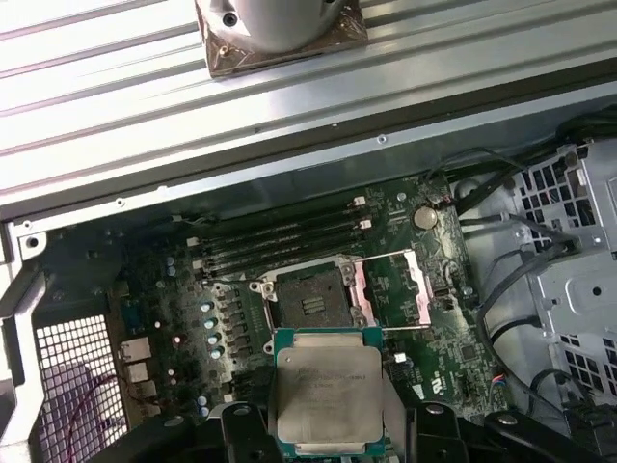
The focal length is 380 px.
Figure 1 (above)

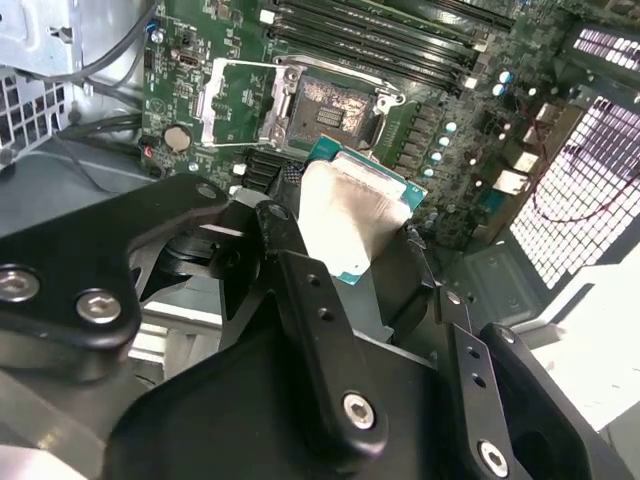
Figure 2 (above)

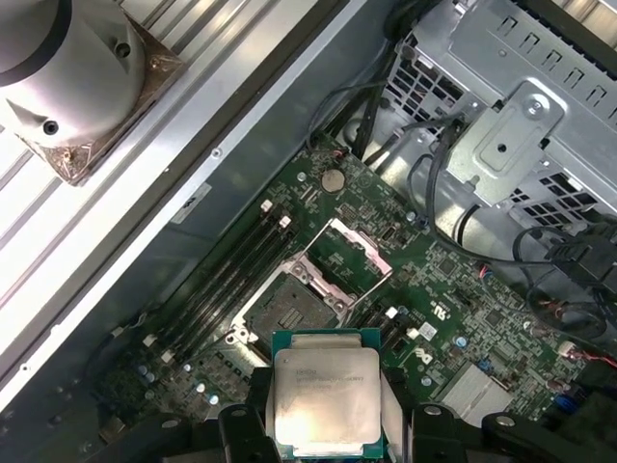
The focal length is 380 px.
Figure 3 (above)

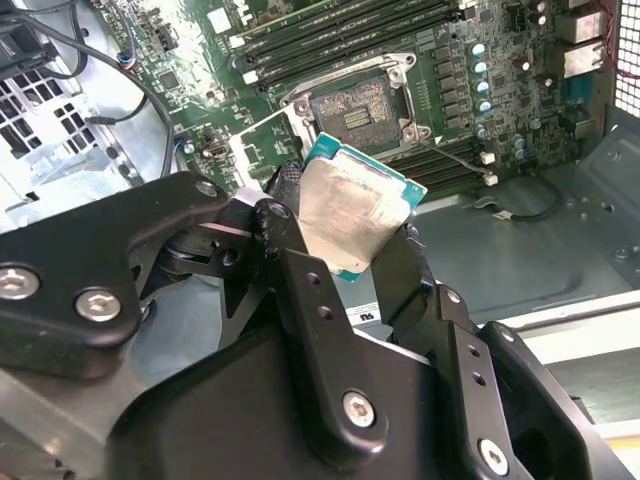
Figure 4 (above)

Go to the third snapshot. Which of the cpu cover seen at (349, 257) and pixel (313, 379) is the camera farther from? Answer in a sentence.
It's the cpu cover seen at (349, 257).
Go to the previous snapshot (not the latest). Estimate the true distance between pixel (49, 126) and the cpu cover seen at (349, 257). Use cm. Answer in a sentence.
My estimate is 28.8 cm.
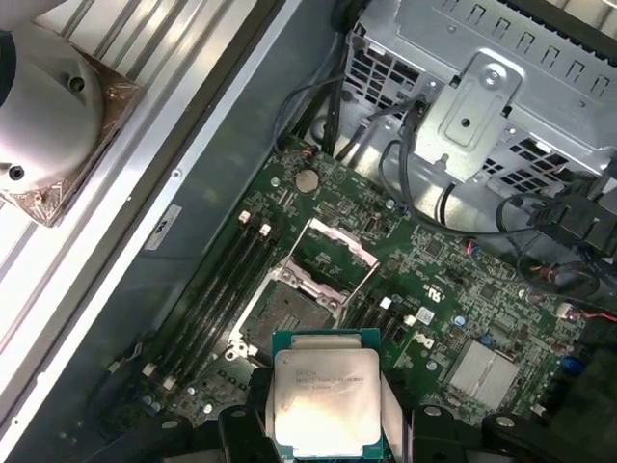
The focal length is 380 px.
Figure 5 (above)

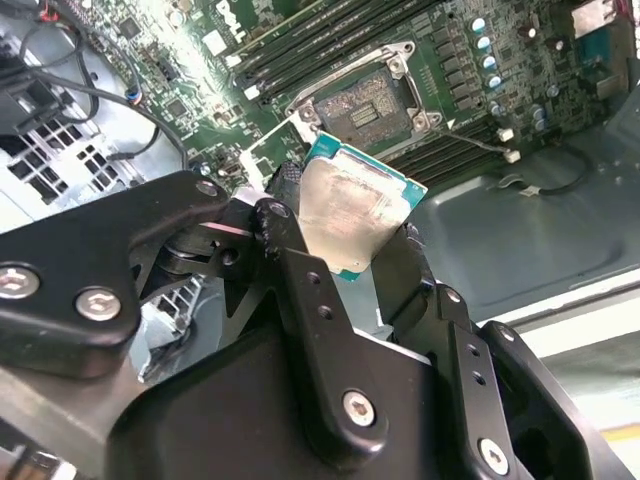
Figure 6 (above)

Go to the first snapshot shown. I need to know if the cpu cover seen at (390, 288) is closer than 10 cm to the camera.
no
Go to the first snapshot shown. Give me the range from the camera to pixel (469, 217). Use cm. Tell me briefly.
Close to 35.7 cm.
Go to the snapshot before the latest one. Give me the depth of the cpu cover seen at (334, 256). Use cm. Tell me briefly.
Around 32.8 cm.
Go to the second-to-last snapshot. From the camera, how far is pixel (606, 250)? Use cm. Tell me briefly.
About 25.1 cm.
